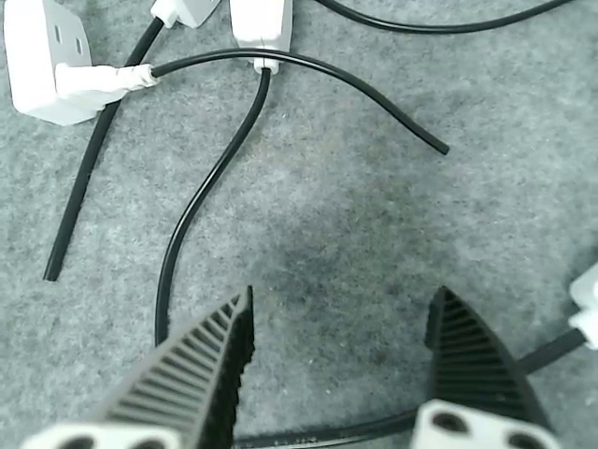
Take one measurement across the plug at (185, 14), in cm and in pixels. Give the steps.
True size ≈ 2.7 cm
Opposite edges: (151, 14), (211, 14)
Size in the image = 211 − 151 = 60 px
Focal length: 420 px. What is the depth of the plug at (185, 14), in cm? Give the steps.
Distance = focal length × true size / size in the image = 420 × 2.7 / 60 = 18.9 cm
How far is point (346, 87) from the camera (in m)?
0.18
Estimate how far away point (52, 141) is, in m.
0.20
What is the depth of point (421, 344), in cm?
15.3
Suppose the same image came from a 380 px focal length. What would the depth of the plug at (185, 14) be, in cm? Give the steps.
Distance = focal length × true size / size in the image = 380 × 2.7 / 60 = 17.1 cm
